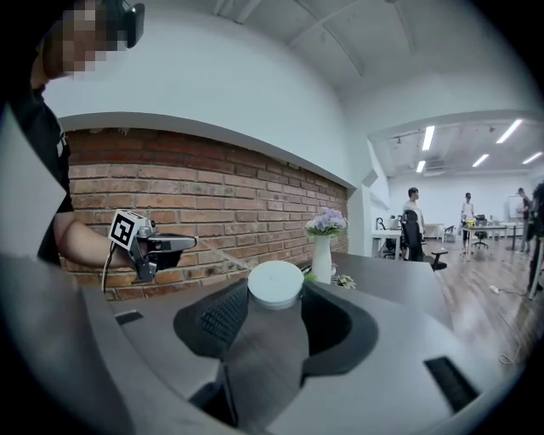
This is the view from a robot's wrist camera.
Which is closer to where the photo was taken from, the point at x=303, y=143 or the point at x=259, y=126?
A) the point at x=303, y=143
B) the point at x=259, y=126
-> B
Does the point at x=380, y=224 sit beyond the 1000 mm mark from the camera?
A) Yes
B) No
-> A
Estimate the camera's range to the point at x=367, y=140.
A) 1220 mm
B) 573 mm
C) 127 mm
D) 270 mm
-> A
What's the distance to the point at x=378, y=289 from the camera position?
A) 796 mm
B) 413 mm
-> B
